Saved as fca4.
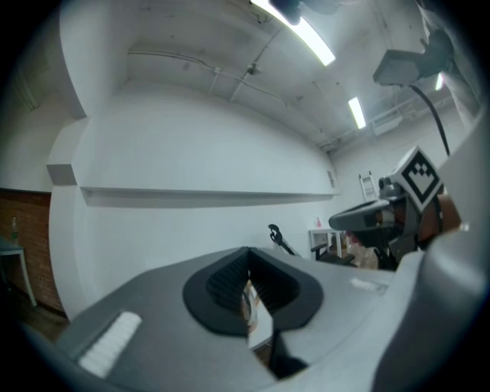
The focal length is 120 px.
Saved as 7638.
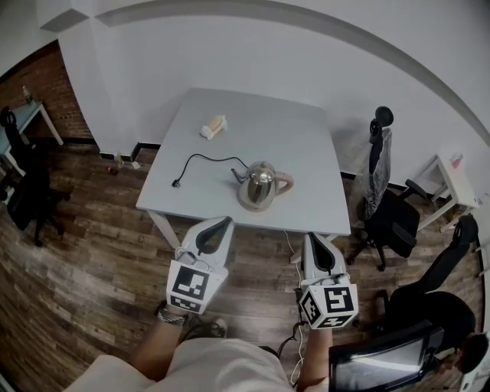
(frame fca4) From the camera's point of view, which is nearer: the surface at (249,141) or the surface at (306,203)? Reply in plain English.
The closer one is the surface at (249,141).

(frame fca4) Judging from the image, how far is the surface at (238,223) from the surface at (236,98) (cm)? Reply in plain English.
Just about 176 cm.

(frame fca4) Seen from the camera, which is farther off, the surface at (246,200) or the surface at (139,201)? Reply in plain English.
I'd go with the surface at (246,200).

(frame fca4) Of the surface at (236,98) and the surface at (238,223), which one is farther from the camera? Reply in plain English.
The surface at (236,98) is more distant.

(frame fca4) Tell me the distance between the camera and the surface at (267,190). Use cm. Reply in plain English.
Looks like 134 cm.

